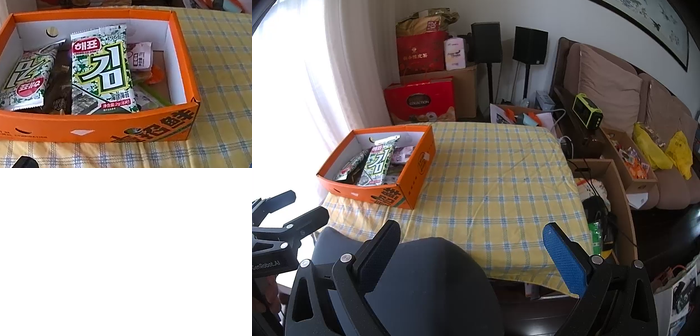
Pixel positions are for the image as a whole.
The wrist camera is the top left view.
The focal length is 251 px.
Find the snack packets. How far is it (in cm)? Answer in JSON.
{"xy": [101, 73], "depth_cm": 29.4}
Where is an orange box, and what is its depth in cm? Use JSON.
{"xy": [85, 128], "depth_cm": 24.1}
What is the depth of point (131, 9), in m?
0.347
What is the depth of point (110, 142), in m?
0.283
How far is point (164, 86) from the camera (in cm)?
34.3
